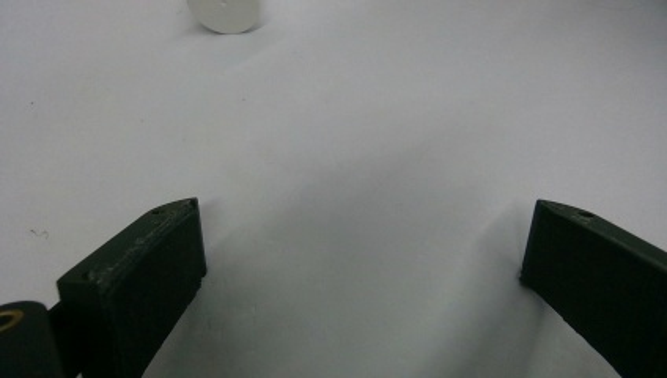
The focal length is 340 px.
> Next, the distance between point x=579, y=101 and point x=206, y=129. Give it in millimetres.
Approx. 141 millimeters.
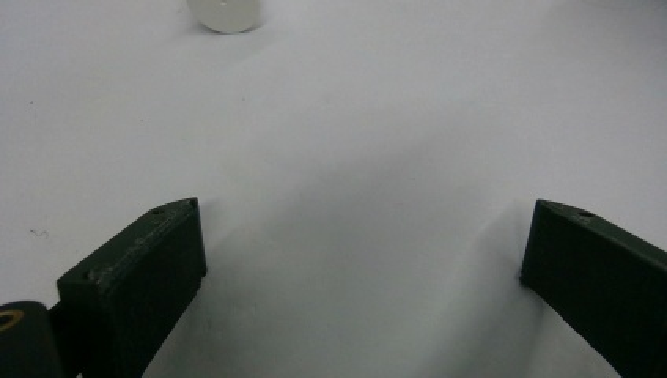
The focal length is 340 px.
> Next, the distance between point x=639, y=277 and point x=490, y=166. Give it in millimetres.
Approx. 59 millimeters.
